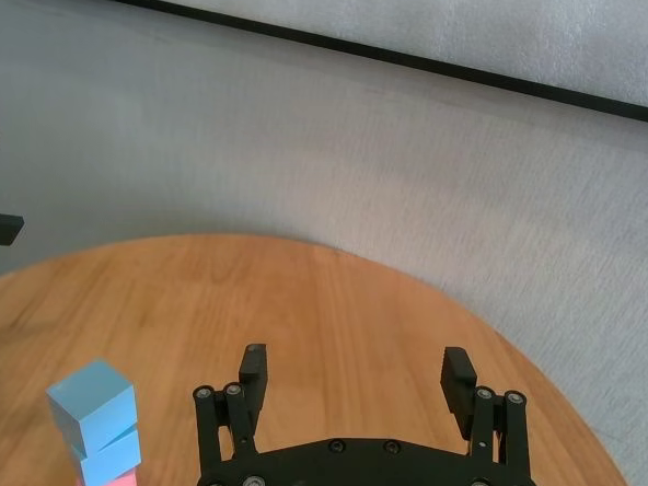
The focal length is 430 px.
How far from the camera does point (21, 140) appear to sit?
757 millimetres

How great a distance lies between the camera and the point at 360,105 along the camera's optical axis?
0.484 m

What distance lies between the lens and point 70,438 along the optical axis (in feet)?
0.747

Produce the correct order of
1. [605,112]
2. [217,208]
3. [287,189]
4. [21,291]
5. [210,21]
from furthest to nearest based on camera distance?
[217,208] > [287,189] > [210,21] > [21,291] > [605,112]

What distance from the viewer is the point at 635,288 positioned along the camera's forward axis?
0.439m

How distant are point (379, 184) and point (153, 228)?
0.399 meters

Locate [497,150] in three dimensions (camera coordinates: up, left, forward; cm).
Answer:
(9.5, -17.9, 44.2)

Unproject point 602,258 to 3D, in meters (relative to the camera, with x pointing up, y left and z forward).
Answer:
(-0.016, -0.288, 0.441)

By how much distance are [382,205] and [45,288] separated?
0.369 metres

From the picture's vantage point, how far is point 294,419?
0.334 m

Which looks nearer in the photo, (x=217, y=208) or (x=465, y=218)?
(x=465, y=218)

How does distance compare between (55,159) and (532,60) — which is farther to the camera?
(55,159)

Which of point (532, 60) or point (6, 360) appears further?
point (532, 60)

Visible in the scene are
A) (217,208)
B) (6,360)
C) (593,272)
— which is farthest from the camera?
(217,208)

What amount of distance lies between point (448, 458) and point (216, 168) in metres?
0.558

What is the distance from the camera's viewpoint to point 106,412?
8.72 inches

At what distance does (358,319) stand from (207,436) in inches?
13.20

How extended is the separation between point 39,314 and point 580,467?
1.552ft

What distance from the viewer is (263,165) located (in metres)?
0.572

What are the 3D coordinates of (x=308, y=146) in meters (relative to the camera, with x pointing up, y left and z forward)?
(0.119, 0.019, 0.533)

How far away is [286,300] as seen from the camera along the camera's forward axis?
0.460m

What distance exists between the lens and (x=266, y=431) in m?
0.322

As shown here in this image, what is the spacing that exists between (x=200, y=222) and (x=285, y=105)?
0.240 m
